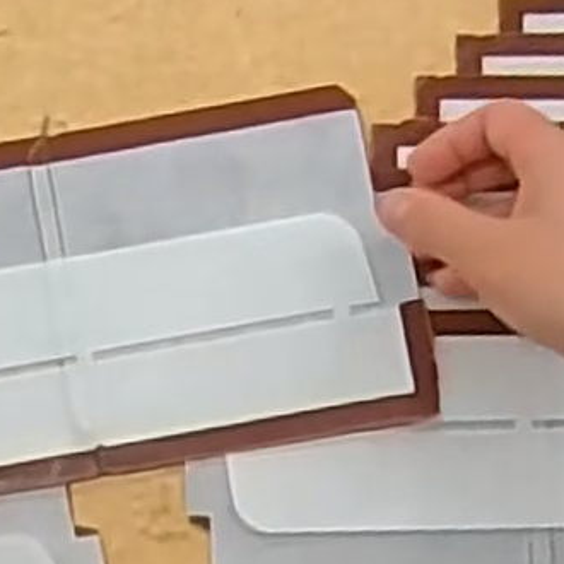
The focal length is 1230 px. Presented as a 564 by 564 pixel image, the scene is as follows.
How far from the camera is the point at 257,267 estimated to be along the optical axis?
0.461 meters

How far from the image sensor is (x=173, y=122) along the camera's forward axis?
460mm

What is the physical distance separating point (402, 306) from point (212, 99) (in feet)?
0.343

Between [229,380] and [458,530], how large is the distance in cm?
10.0

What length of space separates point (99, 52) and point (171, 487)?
6.49 inches

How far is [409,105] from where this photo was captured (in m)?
0.467

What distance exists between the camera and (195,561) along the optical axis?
1.513 feet

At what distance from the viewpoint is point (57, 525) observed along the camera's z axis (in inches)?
17.82

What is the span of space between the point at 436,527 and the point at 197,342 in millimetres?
110

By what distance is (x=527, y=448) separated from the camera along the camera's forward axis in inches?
18.46

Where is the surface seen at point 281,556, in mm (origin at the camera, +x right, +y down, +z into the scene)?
(-1, 100, 460)

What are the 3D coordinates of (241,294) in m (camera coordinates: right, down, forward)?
(-0.015, 0.005, 0.462)

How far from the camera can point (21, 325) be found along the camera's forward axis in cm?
45.0

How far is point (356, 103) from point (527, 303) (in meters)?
0.127

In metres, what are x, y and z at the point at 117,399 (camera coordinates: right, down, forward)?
(-0.061, 0.043, 0.457)

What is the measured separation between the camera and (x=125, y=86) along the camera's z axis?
18.03 inches

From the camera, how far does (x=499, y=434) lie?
47.0 centimetres

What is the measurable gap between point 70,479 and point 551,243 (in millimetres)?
195
